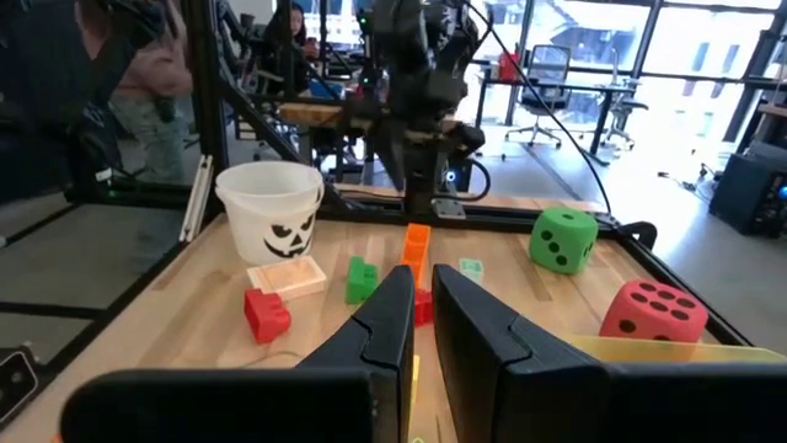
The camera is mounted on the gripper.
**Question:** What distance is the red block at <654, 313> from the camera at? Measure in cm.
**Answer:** 40.3 centimetres

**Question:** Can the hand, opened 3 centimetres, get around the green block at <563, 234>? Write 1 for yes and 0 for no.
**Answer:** 0

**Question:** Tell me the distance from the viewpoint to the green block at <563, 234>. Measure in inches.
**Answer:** 23.4 inches

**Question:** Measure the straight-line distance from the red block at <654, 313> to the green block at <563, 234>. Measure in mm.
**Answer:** 204 millimetres

